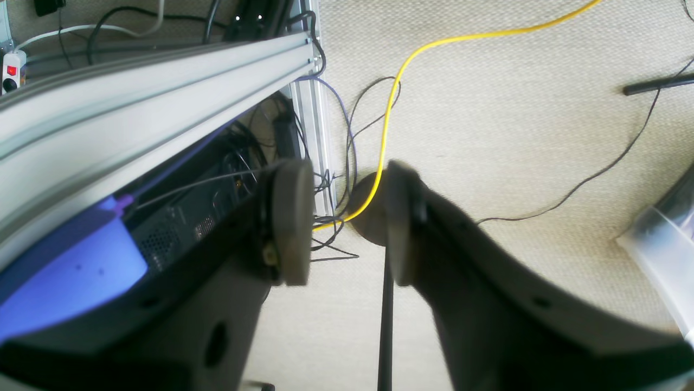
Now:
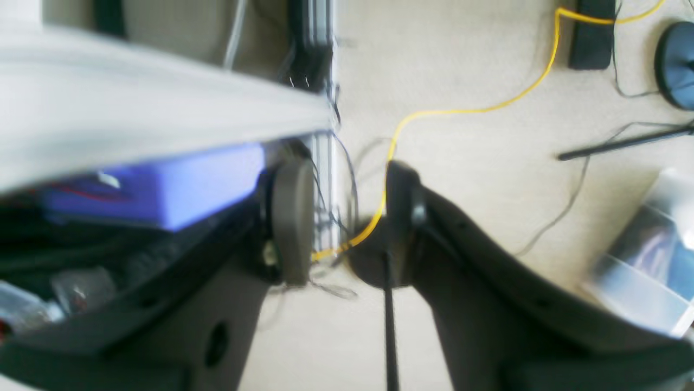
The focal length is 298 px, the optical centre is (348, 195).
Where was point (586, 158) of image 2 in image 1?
[657, 92]
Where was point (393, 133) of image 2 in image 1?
[398, 71]
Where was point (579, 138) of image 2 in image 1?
[657, 63]
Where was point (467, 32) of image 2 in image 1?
out of view
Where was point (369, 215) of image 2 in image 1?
[371, 169]
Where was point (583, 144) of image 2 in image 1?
[655, 73]
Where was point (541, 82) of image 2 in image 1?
out of view
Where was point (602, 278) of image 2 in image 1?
[643, 235]
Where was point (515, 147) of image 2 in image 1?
[564, 80]
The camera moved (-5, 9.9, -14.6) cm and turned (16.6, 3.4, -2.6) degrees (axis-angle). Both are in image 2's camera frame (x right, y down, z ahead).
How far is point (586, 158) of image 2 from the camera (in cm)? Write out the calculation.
Same point in image 1: (657, 92)
Lens distortion: too large to triangulate
Depth by eye ≈ 79.8 cm
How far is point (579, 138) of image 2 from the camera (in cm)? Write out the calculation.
Same point in image 1: (657, 63)
Lens distortion: too large to triangulate
Depth by eye ≈ 78.8 cm
